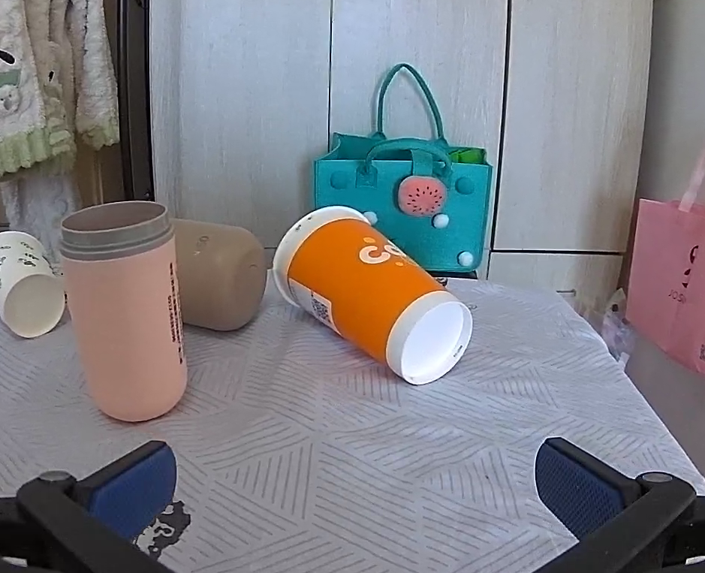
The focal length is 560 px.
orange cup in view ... yes
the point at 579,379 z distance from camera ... 360 mm
